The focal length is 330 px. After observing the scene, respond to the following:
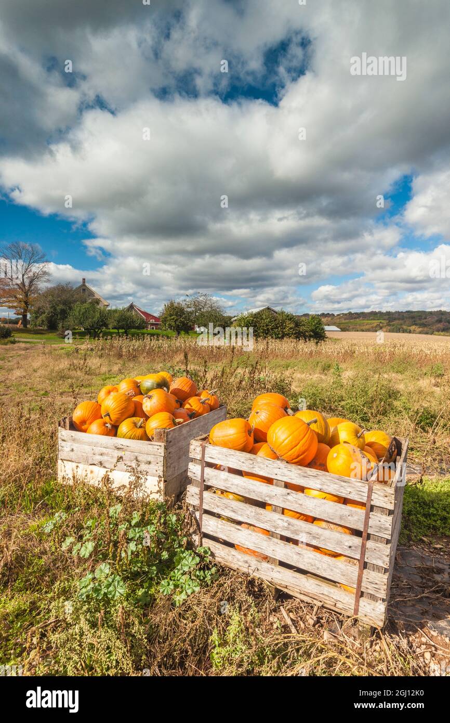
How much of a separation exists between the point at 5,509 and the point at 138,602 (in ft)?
6.34

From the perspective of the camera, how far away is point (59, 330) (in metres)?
44.3

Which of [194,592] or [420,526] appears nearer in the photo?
[194,592]

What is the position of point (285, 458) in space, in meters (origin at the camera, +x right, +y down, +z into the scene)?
(0.45, 0.72, 2.43)

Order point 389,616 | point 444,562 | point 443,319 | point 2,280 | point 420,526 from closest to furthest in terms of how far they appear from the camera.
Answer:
point 389,616
point 444,562
point 420,526
point 2,280
point 443,319

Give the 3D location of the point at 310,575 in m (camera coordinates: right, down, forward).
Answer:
(0.60, 1.49, 2.27)

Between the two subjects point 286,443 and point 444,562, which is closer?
point 286,443

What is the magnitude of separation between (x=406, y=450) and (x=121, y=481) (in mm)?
2642

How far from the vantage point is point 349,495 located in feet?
6.68

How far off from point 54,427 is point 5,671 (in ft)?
11.2

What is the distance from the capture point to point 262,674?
5.91 feet

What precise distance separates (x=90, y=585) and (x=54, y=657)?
36cm

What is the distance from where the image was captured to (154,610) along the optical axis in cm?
213

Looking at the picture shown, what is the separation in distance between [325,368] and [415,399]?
5.62 m

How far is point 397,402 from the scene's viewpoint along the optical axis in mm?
7094

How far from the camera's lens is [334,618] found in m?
2.21

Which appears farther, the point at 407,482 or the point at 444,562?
the point at 407,482

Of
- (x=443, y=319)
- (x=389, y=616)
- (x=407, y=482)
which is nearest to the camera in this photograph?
(x=389, y=616)

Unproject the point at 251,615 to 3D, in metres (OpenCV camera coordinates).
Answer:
(0.17, 1.65, 2.13)

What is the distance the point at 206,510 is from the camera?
266cm

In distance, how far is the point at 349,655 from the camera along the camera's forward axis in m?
1.97

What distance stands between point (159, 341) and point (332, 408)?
12.4 m

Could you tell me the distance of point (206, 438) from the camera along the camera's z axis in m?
2.85
